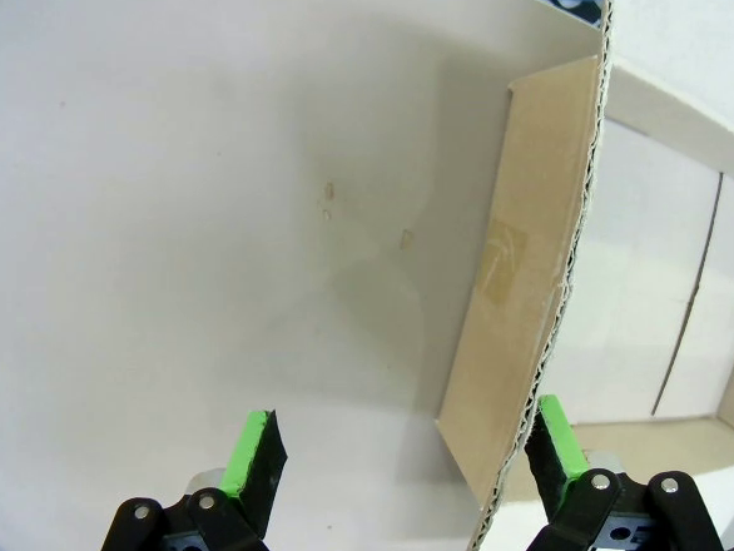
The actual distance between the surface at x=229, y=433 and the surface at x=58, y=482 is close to 7 inches.
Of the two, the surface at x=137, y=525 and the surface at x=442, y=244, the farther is the surface at x=442, y=244.
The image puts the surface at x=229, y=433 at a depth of 12 inches.
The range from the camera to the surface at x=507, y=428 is 9 inches.
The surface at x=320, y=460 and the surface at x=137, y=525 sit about 10 inches from each other.
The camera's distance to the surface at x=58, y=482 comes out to 12 inches.
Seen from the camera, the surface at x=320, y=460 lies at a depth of 13 inches.
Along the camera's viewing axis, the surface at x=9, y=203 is 10 inches out.
